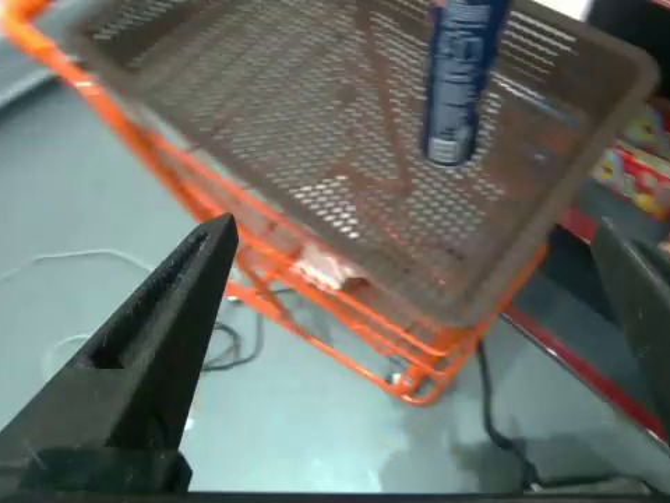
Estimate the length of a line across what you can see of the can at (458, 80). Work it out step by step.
Actual span ~ 5.3 cm
Edge pixels: (429, 76), (486, 84)
Apparent span = sqrt((486 - 429)**2 + (84 - 76)**2) = 58 px
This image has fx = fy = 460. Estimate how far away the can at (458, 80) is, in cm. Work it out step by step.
Distance from the camera = focal length * actual span / apparent span = 460 * 5.3 / 58 = 42.0 cm
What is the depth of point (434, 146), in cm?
52.0
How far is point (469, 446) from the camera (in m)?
1.071
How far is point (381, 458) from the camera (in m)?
1.077
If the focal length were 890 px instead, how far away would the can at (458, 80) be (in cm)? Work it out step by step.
Distance from the camera = focal length * actual span / apparent span = 890 * 5.3 / 58 = 81.3 cm
